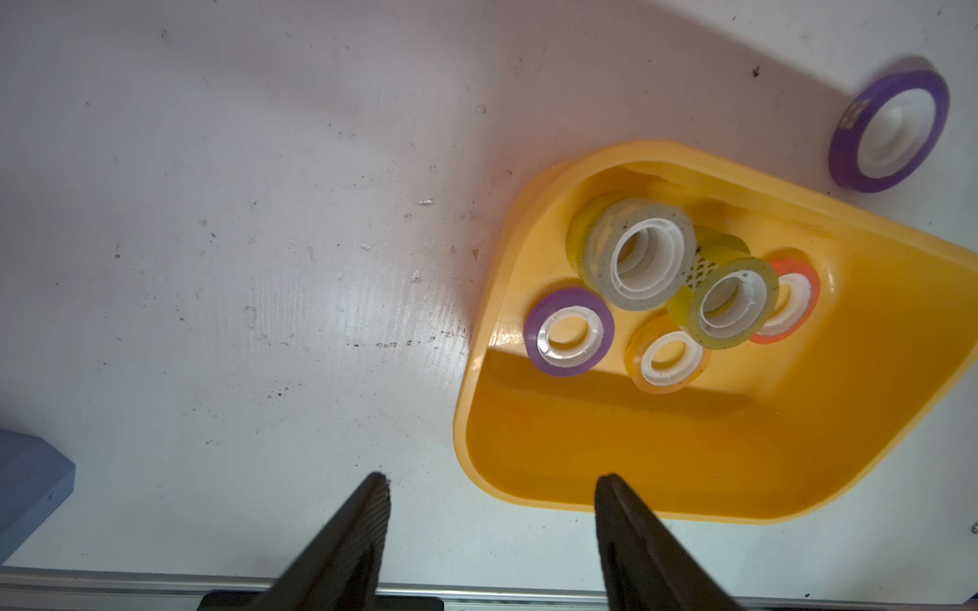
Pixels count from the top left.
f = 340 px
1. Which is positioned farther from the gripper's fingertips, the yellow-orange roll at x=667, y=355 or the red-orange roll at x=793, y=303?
red-orange roll
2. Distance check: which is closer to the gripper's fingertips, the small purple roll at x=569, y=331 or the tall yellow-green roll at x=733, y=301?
small purple roll
